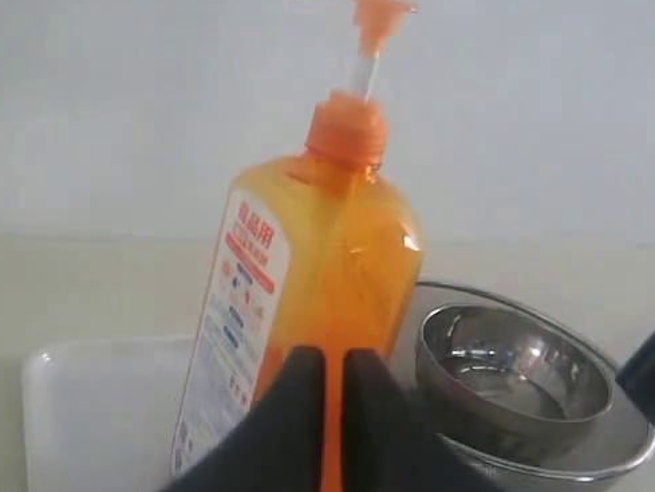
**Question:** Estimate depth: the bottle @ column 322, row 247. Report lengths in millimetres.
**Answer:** 276

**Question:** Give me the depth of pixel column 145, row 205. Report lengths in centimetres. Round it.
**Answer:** 65

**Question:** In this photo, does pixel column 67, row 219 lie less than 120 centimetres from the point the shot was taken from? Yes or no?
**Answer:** Yes

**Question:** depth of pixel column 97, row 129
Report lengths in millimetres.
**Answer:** 600

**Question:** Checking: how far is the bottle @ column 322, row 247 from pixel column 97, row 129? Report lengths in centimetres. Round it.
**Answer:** 40

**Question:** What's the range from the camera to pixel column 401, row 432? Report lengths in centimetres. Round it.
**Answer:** 9

